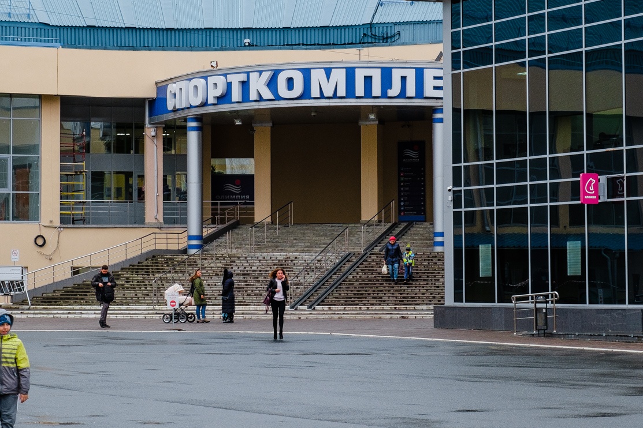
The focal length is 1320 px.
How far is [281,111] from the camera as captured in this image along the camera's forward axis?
52.3m

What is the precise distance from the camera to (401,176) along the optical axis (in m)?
60.0

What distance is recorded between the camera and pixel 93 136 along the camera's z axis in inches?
2354

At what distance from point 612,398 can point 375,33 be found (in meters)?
40.2

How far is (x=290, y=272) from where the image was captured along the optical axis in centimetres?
4936

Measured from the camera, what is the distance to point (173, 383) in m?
19.6

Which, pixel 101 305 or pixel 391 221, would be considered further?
pixel 391 221

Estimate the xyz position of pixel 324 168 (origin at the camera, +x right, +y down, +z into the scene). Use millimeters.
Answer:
(161, -2147, 61668)

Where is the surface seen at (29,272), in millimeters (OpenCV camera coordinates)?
(-11971, 2410, 53876)

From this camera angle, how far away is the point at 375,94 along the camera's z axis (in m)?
49.6

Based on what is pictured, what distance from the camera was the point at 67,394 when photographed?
1798 cm

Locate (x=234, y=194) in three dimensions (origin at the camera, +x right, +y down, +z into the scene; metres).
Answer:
(-4.10, -0.94, 62.36)

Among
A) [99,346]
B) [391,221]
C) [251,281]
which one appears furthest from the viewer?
[391,221]

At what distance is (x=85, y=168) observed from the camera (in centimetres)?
5942

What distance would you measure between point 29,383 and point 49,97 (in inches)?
1785

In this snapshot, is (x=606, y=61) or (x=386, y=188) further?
(x=386, y=188)

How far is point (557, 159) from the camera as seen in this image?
3450 centimetres

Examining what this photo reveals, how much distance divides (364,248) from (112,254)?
11.3 m

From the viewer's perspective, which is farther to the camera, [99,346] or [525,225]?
[525,225]

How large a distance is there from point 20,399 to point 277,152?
50252 mm

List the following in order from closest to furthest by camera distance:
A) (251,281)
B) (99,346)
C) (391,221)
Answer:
(99,346), (251,281), (391,221)

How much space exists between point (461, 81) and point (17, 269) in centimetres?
2220

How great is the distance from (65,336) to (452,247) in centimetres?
1150
